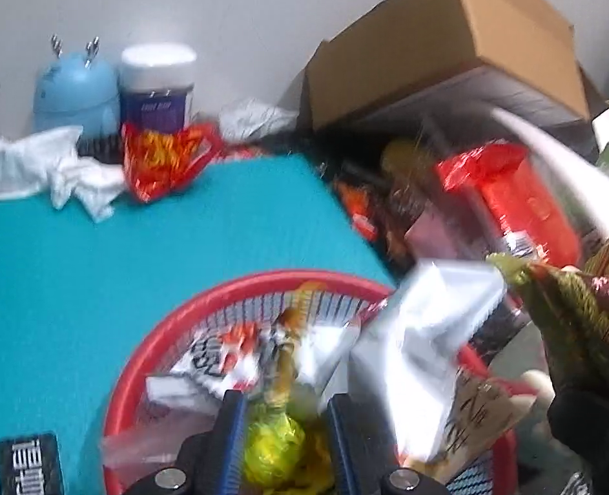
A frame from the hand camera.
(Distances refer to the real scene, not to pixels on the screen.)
If I drew a straight line from the point at column 219, row 64 to the point at column 95, row 22, how long would it be?
140 millimeters

Between the point at column 471, row 77 and the point at column 357, row 115, which is further from where the shot was taken?
The point at column 357, row 115

Report the depth value at the point at column 95, row 22.
296 millimeters

The point at column 2, row 470 from the point at column 491, row 137, distance?
441 millimeters

Of the point at column 491, row 137 and the point at column 327, row 96, which is a longer way from the camera?
The point at column 327, row 96

What's the z-distance of the point at column 219, row 64 from the camera?
386 millimeters

How far off is the point at column 2, row 470 from whoever took this picture?
135 millimeters

Tell me the distance between the point at column 327, row 96 and the point at column 357, row 115.
47 millimeters

